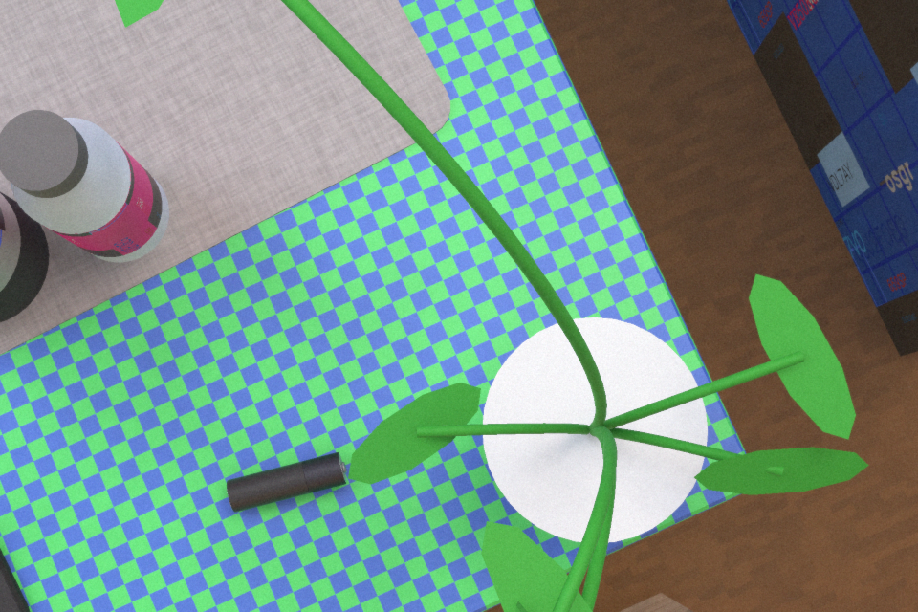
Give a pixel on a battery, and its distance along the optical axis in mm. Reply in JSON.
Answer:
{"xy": [286, 482], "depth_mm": 590}

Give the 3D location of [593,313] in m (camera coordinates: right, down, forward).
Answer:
(0.060, 0.003, 0.613)

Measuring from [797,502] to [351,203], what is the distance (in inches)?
33.10

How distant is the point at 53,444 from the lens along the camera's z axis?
1.990ft

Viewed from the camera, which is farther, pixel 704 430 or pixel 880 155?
pixel 880 155

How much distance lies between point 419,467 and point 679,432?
129 mm

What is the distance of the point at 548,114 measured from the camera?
2.047 ft

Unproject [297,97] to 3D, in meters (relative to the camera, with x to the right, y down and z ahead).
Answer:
(-0.073, -0.095, 0.624)

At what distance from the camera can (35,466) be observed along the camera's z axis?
23.83 inches

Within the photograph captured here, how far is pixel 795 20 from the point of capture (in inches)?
48.78

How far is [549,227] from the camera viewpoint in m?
0.618

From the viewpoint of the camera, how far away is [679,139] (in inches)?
54.25

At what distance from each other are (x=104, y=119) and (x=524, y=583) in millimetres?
357

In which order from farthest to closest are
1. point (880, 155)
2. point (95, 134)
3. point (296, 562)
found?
point (880, 155)
point (296, 562)
point (95, 134)

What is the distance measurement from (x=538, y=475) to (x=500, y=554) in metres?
0.172

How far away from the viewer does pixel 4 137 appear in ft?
1.634

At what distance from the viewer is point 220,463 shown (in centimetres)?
60.5

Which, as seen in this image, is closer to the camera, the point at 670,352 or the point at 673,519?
the point at 670,352
